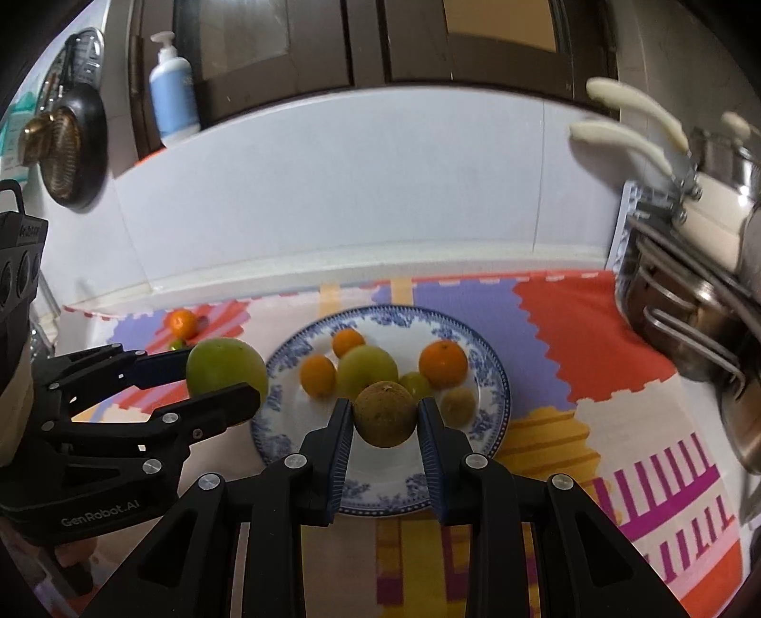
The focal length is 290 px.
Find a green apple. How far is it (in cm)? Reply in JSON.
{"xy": [226, 361], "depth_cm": 13.1}
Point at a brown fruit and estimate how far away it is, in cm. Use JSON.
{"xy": [384, 408], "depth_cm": 10.9}
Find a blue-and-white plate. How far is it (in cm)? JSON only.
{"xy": [384, 479], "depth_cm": 17.8}
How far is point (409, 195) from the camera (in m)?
0.306
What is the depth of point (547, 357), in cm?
25.9
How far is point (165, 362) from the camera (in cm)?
13.2
